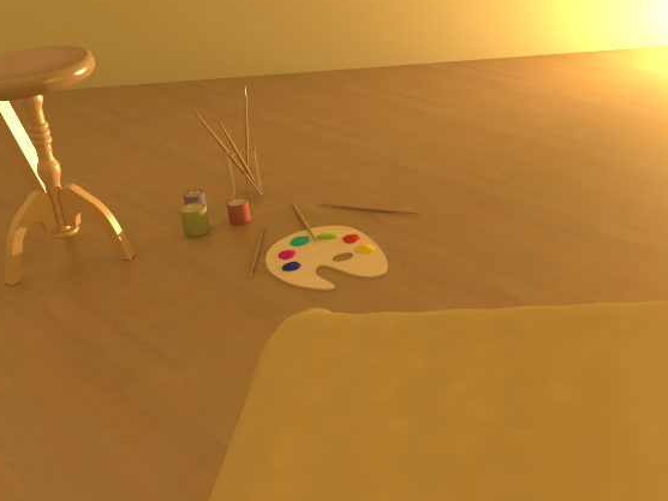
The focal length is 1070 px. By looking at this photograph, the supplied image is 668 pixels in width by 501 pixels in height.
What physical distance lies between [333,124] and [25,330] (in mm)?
1485

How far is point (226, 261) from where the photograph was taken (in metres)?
2.82

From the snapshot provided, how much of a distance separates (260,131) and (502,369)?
2462mm

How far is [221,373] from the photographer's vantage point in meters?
2.31

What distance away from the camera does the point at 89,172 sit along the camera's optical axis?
358 centimetres

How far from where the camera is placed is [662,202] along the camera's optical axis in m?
2.81

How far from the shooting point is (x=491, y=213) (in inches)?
114

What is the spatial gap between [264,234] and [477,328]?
59.0 inches

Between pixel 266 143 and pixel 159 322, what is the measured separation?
47.6 inches

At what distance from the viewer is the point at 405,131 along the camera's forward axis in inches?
141

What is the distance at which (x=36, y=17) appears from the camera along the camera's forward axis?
4.43m

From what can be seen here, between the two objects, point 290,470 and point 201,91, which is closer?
point 290,470

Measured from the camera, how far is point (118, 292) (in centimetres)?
273

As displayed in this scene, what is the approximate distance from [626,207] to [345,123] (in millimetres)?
1221

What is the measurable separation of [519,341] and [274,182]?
1.92 m

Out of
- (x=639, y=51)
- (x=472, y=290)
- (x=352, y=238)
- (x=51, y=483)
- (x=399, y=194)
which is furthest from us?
(x=639, y=51)

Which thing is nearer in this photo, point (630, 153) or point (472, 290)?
point (472, 290)

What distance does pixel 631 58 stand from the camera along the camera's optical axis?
403 cm

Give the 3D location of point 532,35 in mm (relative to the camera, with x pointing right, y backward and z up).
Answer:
(791, -4176, 856)

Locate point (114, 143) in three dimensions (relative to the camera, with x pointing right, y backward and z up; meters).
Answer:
(-0.78, -3.82, 0.38)

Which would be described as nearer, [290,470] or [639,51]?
[290,470]

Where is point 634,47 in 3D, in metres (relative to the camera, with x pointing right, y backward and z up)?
(1.19, -4.14, 0.80)

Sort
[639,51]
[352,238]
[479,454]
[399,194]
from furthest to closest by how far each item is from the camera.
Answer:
1. [639,51]
2. [399,194]
3. [352,238]
4. [479,454]
